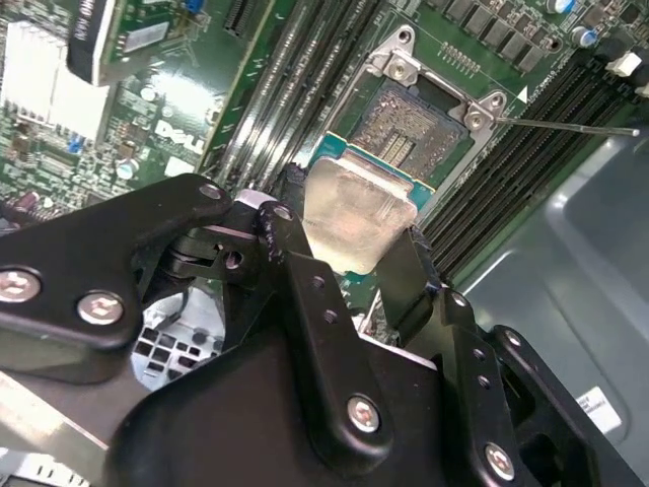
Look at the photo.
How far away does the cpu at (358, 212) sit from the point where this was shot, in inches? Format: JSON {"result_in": 5.7}
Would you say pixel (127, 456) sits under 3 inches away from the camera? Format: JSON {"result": true}
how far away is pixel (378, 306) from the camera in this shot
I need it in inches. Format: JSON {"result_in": 10.8}
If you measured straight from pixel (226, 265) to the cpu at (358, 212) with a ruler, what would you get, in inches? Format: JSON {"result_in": 2.2}
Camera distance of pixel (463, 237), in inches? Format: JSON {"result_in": 9.4}
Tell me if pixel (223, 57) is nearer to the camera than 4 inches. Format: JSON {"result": false}
